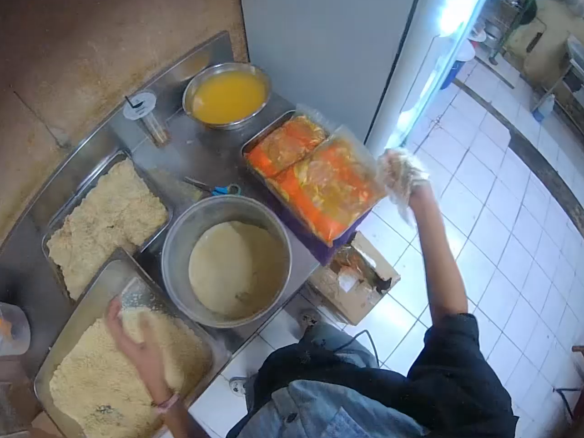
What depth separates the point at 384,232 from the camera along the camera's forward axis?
4.682 ft

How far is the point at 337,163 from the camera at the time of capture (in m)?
0.575

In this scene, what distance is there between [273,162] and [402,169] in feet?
0.960

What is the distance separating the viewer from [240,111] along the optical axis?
79.4 cm

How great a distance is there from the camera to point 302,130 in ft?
2.117

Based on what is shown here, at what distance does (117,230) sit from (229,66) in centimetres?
49.9

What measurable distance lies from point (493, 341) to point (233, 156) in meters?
1.743

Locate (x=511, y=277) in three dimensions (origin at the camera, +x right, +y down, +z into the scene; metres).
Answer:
(1.415, 0.388, 1.361)

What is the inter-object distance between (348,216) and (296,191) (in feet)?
0.380

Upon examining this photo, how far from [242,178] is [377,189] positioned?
31.7 cm

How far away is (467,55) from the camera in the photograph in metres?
1.482

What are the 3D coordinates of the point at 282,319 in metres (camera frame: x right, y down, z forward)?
(-0.043, 0.488, 1.304)

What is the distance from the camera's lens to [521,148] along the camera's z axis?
1.698 metres

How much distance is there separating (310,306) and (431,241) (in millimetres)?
976

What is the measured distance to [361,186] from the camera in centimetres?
56.0

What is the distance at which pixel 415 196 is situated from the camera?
43.7cm

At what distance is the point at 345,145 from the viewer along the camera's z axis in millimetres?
590

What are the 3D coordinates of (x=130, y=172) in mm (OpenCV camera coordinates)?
(-402, -114, 606)
